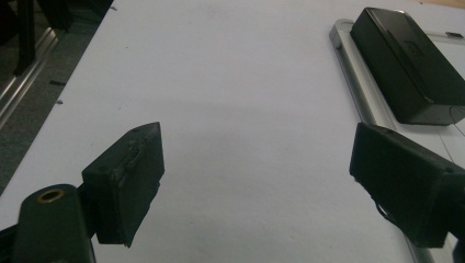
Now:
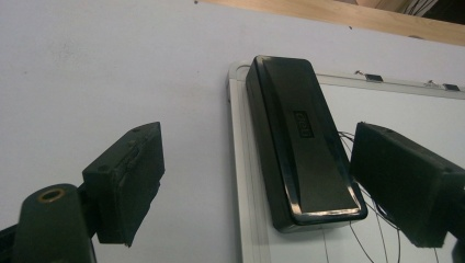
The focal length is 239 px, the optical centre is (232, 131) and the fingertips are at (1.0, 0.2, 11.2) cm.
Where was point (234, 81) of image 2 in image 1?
[341, 32]
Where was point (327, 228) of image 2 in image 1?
[440, 125]
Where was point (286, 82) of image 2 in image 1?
[394, 24]
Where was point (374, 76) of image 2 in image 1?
[455, 34]
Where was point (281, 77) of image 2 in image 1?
[389, 21]
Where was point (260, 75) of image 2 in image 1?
[372, 19]
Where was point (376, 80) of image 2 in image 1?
[456, 37]
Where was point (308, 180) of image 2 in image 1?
[431, 80]
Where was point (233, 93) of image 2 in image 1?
[343, 39]
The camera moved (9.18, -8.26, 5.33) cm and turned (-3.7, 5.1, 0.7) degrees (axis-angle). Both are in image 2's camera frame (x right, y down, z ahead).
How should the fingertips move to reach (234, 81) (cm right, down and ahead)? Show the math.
Same point in image 1: (341, 32)
Lens distortion: small
With the camera's turn undone = (341, 32) rotated by (3.7, -5.1, -0.7) degrees = (318, 16)
Shift in x = 318 − 234 = 84 px
Pixels from centre = 318 − 232 = 86 px
Depth = (focal length × move right − pixels from centre × move ahead) ÷ shift = (239 × 9.18 − 86 × 5.33) ÷ 84 = (2194.02 − 458.38) ÷ 84 = 1735.64 ÷ 84 = 20.7 cm
Right of the camera = (x − centre x) × depth ÷ focal length = (234 − 232) × 20.7 ÷ 239 = 0.2 cm
Down from the camera = (y − centre y) × depth ÷ focal length = (81 − 131) × 20.7 ÷ 239 = -4.3 cm
Offset = (right, down, depth) − fingertips = (0.2, -4.3, 20.7) − (1.0, 0.2, 11.2) = (-0.8, -4.5, 9.5) cm
Would closing now pinch that exact spot? no
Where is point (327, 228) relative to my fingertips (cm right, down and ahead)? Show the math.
Same point in image 1: (440, 125)
Lens distortion: small
With the camera's turn undone = (440, 125) rotated by (3.7, -5.1, -0.7) degrees = (406, 108)
Shift in y = 108 − 228 = -120 px
Pixels from centre = 108 − 131 = -23 px
Depth = (focal length × move down − pixels from centre × move ahead) ÷ shift = (239 × (-8.26) − (-23) × 5.33) ÷ (-120) = (-1974.14 − (-122.59)) ÷ (-120) = -1851.55 ÷ (-120) = 15.4 cm
Right of the camera = (x − centre x) × depth ÷ focal length = (327 − 232) × 15.4 ÷ 239 = 6.1 cm
Down from the camera = (y − centre y) × depth ÷ focal length = (228 − 131) × 15.4 ÷ 239 = 6.3 cm
Offset = (right, down, depth) − fingertips = (6.1, 6.3, 15.4) − (1.0, 0.2, 11.2) = (5.1, 6.1, 4.2) cm
Would closing now pinch that exact spot? no
